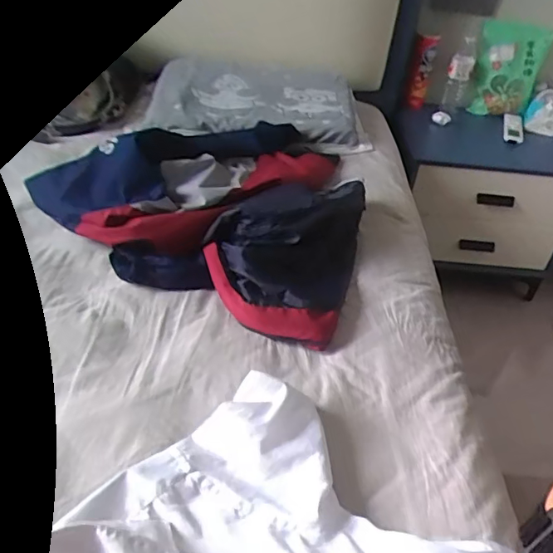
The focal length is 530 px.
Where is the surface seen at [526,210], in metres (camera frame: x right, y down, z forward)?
(0.686, -0.181, 1.465)

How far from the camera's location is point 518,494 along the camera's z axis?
4.521ft

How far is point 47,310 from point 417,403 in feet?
1.76

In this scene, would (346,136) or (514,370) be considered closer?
(346,136)

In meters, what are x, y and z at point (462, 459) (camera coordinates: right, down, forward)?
(0.215, 0.213, 0.619)

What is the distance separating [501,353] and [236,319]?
1.09 m

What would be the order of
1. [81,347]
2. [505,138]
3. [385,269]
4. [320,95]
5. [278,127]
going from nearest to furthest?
[81,347] < [385,269] < [278,127] < [320,95] < [505,138]

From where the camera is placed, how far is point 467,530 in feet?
1.80

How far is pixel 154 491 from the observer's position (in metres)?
0.54

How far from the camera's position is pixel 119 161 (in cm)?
89.2

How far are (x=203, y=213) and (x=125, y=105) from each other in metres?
0.62

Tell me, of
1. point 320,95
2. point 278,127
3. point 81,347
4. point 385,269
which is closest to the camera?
point 81,347

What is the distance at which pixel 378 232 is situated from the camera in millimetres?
1028

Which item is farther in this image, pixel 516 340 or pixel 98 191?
pixel 516 340

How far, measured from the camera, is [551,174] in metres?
1.42

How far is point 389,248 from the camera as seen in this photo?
98.8cm

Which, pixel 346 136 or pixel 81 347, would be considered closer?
pixel 81 347

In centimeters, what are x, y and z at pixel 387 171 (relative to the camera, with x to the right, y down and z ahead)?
(25.4, -24.1, 122.2)

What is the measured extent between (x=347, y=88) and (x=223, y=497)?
114.2 cm

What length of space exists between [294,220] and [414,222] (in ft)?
1.10

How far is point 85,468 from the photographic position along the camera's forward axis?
597 millimetres

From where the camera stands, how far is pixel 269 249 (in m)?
0.85

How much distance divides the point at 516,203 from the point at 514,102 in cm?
33.4
